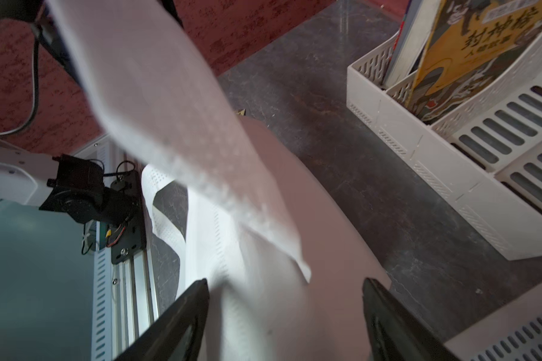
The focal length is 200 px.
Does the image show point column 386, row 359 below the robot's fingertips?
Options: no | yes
yes
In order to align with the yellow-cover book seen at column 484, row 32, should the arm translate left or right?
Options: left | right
right
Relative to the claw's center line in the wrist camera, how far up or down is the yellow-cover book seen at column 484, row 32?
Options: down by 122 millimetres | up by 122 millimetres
up by 122 millimetres
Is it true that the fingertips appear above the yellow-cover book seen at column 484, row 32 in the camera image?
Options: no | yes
no
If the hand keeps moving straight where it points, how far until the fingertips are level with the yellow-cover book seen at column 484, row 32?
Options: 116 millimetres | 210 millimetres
210 millimetres
